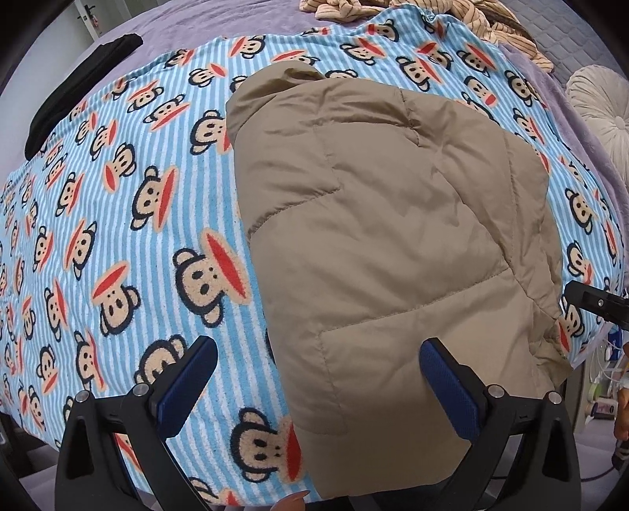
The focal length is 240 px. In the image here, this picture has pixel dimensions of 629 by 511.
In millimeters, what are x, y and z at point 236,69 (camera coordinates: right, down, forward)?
(-139, -345, 297)

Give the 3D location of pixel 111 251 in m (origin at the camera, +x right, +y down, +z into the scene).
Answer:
(-0.247, -0.021, 0.213)

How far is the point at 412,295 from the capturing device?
0.114m

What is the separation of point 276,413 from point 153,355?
13.1 cm

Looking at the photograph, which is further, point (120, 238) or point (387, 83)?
point (387, 83)

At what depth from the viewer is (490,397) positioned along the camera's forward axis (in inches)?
2.19

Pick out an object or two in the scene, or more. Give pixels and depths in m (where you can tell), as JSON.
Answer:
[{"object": "blue-striped monkey-print blanket", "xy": [130, 219], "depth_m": 0.226}, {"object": "round cream cushion", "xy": [601, 114]}, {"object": "striped beige garment", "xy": [488, 21]}, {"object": "black garment", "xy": [79, 90]}, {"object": "tan quilted puffer jacket", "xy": [393, 219]}]

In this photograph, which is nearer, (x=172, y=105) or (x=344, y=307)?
(x=344, y=307)

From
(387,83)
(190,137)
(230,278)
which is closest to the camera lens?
(230,278)

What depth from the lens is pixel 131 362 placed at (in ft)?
0.601

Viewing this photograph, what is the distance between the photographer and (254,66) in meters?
0.301

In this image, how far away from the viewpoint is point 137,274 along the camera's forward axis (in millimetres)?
210

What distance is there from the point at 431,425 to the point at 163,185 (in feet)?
1.097

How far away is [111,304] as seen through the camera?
0.649 ft

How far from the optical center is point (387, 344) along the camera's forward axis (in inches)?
4.17

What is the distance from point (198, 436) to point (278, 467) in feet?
0.264

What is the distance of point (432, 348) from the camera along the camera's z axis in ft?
0.309

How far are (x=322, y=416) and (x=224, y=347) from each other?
12.7 cm
